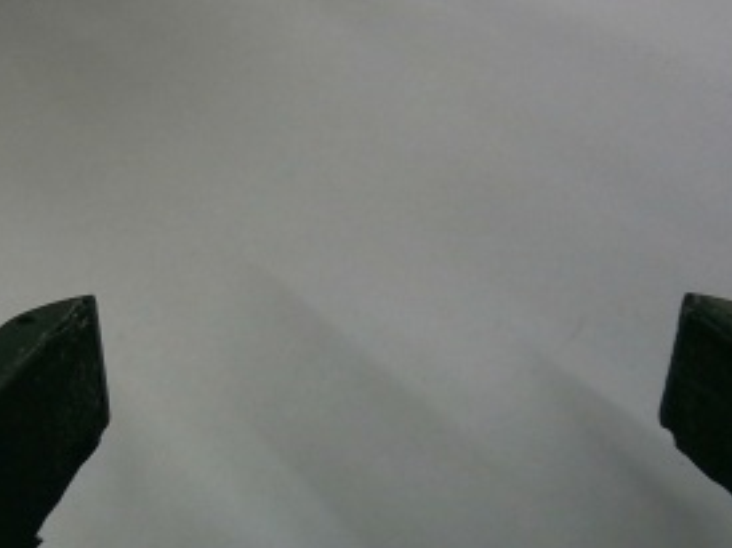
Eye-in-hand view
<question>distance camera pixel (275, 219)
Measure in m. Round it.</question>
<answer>0.15 m</answer>
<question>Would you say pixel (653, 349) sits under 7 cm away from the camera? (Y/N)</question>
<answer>N</answer>
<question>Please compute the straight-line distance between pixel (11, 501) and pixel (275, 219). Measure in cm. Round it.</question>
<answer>10 cm</answer>
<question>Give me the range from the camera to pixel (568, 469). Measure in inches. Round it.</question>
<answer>5 in</answer>
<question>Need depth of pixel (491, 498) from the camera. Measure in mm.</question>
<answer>115 mm</answer>
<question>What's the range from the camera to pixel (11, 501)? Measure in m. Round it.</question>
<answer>0.06 m</answer>
